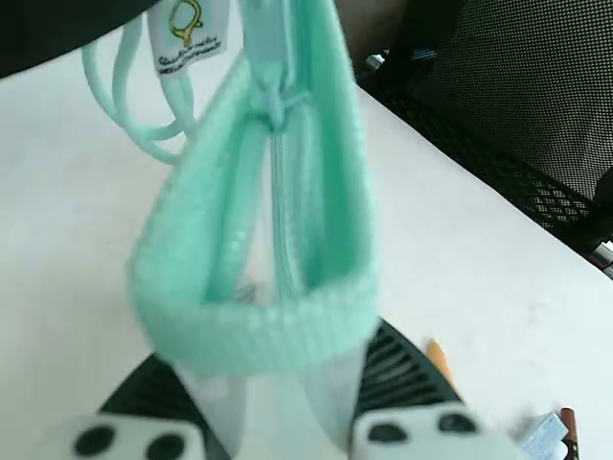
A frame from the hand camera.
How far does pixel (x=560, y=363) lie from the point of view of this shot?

0.363 meters, roughly.

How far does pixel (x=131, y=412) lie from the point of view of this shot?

0.080 meters, roughly.

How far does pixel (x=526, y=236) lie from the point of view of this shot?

0.446 meters, roughly.

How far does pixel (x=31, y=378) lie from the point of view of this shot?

0.225 meters, roughly.

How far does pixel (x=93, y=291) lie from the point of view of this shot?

0.263 meters, roughly.

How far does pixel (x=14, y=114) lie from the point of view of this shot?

0.318 meters, roughly.

